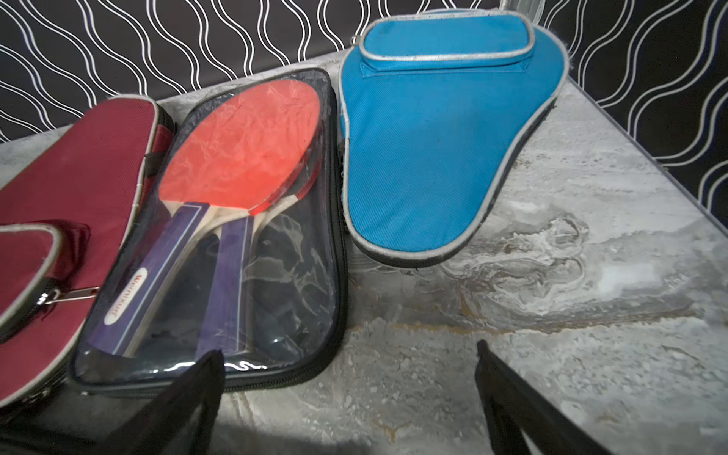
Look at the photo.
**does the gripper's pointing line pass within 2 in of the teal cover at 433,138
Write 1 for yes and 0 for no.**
0

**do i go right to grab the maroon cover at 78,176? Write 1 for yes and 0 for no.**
0

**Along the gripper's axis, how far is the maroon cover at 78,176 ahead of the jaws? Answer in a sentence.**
Along the tool axis, the maroon cover at 78,176 sits beyond the tool tip by 15.9 cm.

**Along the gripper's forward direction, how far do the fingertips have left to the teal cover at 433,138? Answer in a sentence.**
Along the gripper's pointing direction, the teal cover at 433,138 lies ahead of the fingertips by 12.9 cm.

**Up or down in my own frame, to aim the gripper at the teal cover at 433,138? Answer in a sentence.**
To aim directly at the teal cover at 433,138, the end effector must shift, in its own frame, up.

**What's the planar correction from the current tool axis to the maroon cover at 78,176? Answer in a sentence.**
The sideways and vertical offset from the gripper's axis to the maroon cover at 78,176 is 25.3 cm to the left and 2.1 cm up.

